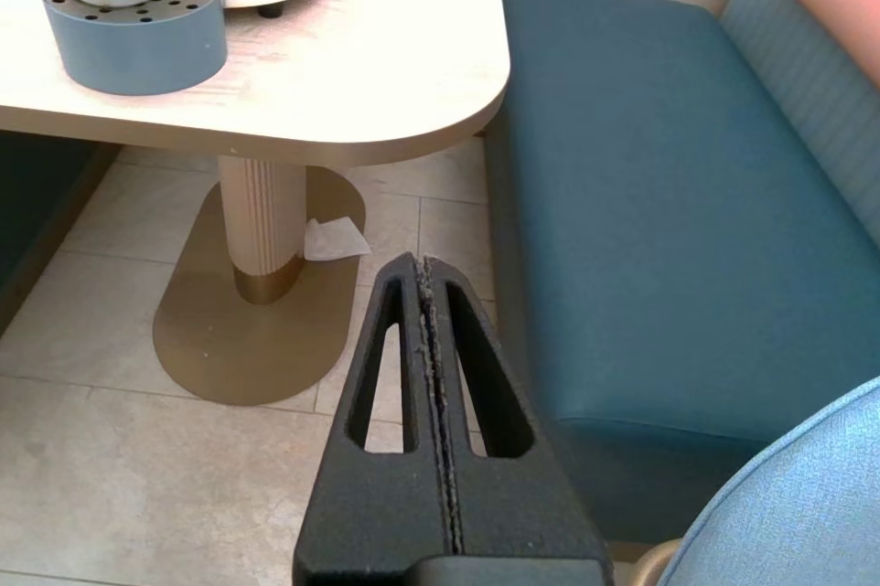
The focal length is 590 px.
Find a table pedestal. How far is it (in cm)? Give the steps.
Position in the image: (258, 303)
Edge pixels: (175, 270), (352, 298)
Span in pixels = √((352 − 175)² + (298 − 270)²) = 179 px
Real span ≈ 37.9 cm
Depth = focal length × real span / span in pixels = 590 × 37.9 / 179 = 124.9 cm
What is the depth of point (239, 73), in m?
0.433
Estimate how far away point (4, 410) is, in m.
1.003
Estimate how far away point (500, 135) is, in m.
1.060
